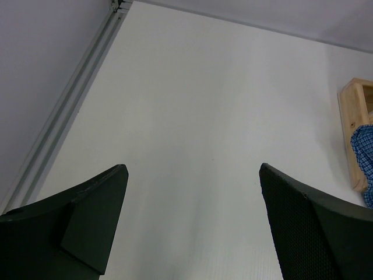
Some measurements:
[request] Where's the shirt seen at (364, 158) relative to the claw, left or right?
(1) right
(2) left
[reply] 1
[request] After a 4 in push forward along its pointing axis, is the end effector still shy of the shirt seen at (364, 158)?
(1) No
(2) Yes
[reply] 2
